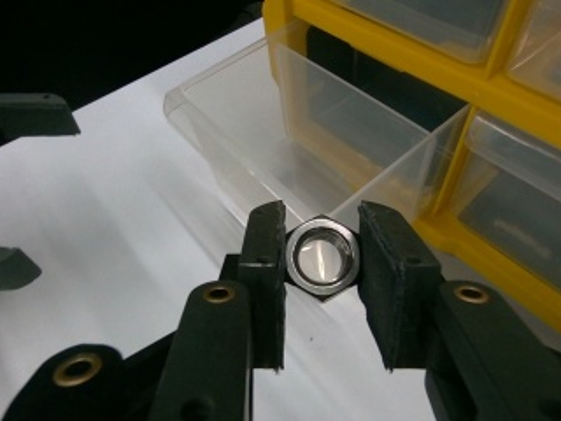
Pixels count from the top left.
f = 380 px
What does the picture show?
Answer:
A dark gripper holds a metal hex nut in front of an open clear drawer of a yellow storage cabinet on a white surface.
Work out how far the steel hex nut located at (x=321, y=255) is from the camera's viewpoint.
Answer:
9.0 cm
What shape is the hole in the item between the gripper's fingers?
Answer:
The hole is round.
